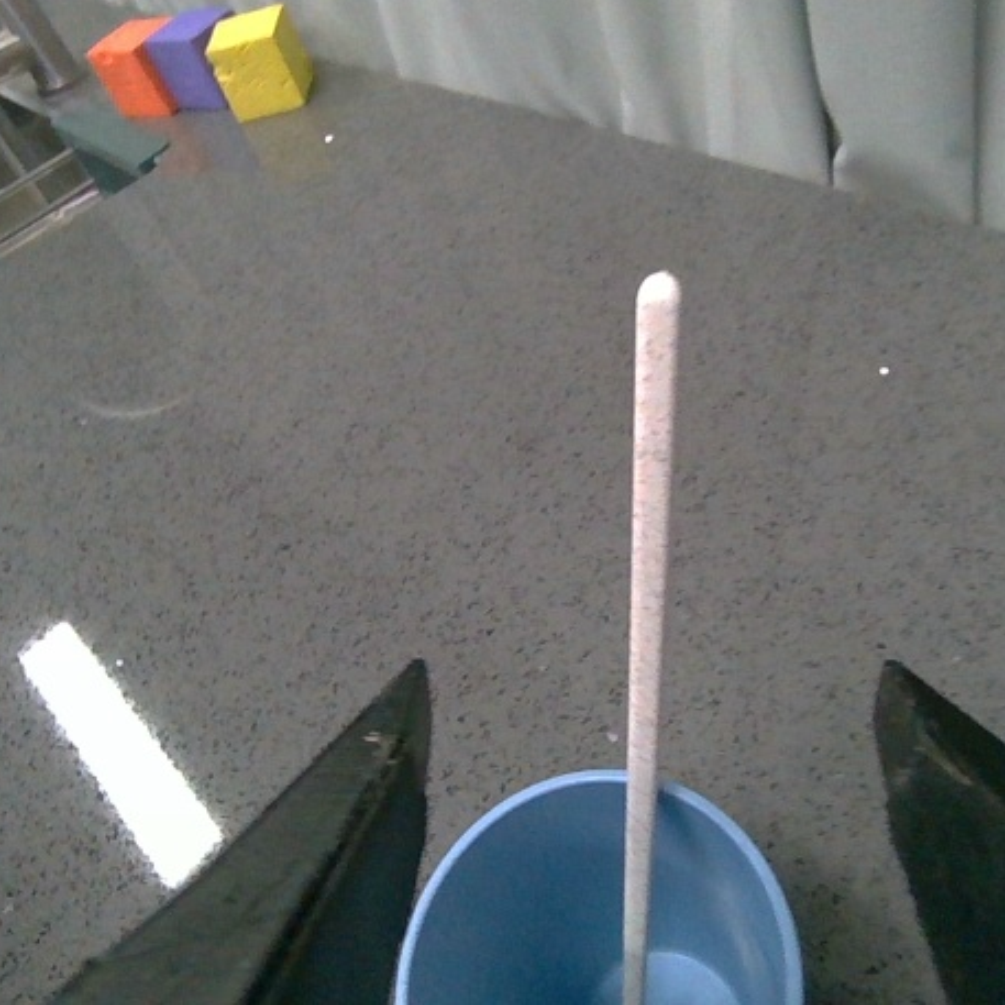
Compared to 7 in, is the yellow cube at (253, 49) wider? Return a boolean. False
